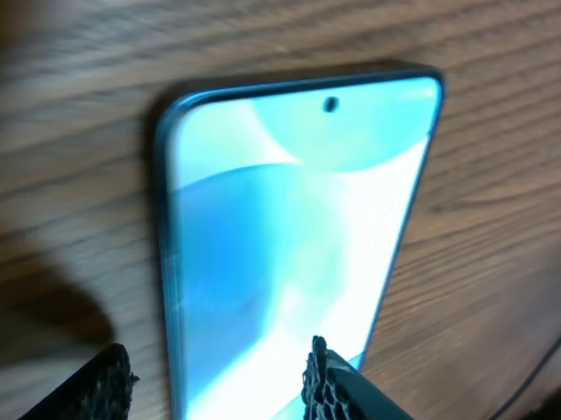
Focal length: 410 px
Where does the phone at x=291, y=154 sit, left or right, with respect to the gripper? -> right
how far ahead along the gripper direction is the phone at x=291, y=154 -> 1.6 cm
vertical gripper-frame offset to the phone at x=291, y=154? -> up: 4.7 cm
